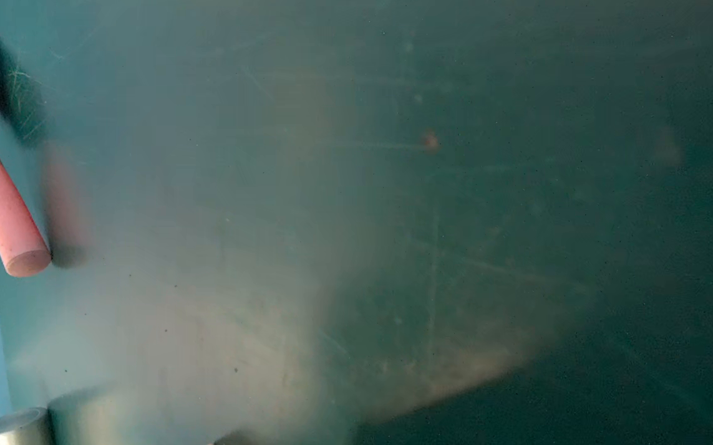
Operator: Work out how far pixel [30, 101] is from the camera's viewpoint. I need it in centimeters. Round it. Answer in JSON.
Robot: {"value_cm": 27}
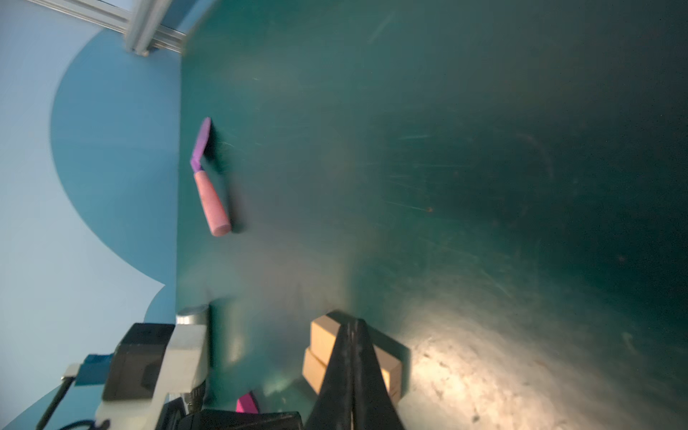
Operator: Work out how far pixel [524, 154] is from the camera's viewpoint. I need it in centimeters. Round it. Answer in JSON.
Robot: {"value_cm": 11}
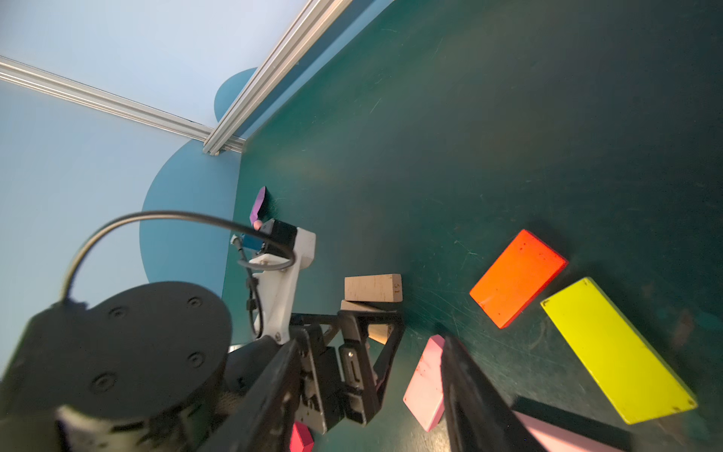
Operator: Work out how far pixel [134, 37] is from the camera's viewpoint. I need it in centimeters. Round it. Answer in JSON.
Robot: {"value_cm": 45}
